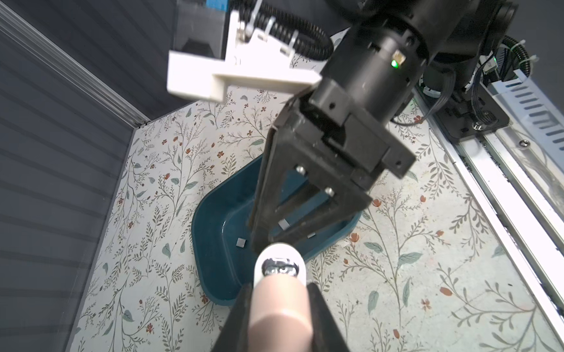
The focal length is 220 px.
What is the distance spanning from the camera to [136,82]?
62.3 cm

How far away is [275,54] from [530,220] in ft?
1.075

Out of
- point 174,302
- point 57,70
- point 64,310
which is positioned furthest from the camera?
point 57,70

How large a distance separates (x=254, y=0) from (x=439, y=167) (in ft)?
1.011

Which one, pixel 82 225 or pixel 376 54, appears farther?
pixel 82 225

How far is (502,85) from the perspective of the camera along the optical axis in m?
0.322

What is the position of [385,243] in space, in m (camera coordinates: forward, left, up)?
(0.292, -0.137, -0.083)

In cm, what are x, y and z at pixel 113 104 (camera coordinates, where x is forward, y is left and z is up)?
(64.8, 51.4, 20.5)

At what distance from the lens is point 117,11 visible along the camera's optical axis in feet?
1.559

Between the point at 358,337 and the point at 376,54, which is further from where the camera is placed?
the point at 358,337

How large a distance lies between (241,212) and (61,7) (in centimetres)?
57.9

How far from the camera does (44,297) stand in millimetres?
427

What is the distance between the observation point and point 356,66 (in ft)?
0.439

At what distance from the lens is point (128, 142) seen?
2.255 ft

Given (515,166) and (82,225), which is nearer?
(515,166)

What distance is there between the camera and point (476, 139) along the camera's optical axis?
306 mm

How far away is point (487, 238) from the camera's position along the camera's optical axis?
257mm

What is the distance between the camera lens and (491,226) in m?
0.260

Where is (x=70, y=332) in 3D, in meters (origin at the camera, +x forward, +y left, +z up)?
(0.452, 0.442, -0.305)

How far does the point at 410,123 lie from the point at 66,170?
0.741m

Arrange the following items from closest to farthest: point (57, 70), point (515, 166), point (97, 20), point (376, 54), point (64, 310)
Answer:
point (376, 54) → point (515, 166) → point (64, 310) → point (97, 20) → point (57, 70)

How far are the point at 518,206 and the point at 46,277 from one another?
0.791 metres

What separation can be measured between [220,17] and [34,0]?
2.117 feet
